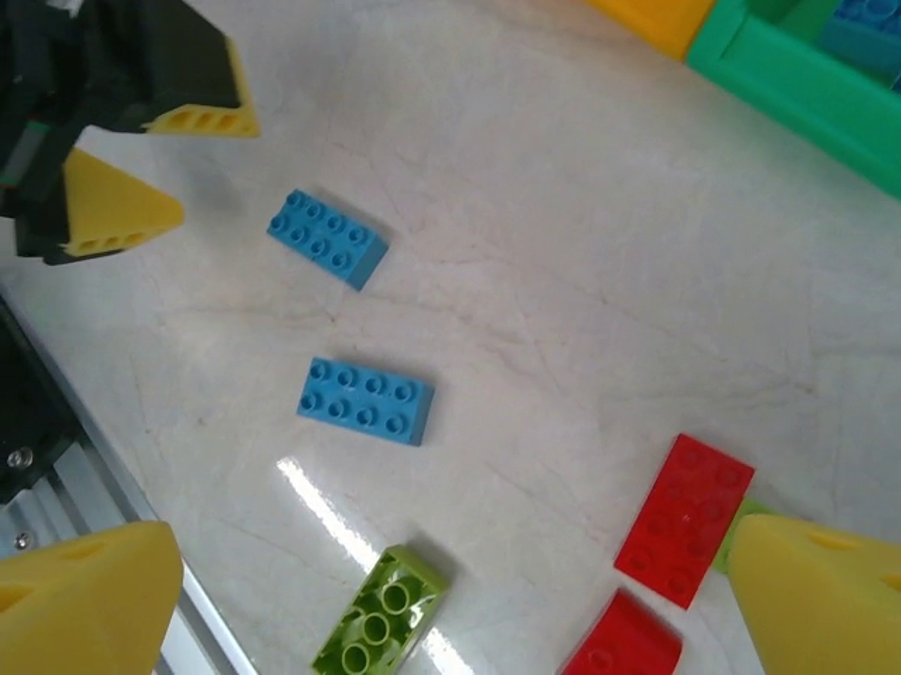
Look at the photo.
**Question:** Which direction, right or left as seen by the camera, moves the small red brick at pixel (620, 639) horizontally farther from the lime green brick at pixel (380, 616)?
**Answer:** right

**Question:** If a vertical line swept across the image from left to right, which would it hit last: the lime green brick at pixel (380, 616) or the small red brick at pixel (620, 639)?
**Answer:** the small red brick

**Question:** Which side of the photo, bottom or top, should a crop start from so that the small red brick at pixel (620, 639) disappears before the long red brick at pixel (686, 519)?
**Answer:** bottom

**Question:** If the camera panned right, would the long red brick at pixel (686, 519)'s distance from the centre of the view grow?
**Answer:** no

**Question:** If the long red brick at pixel (686, 519) slid sideways at a constant speed, which way, left or right, would get it out of the photo later?
**Answer:** left

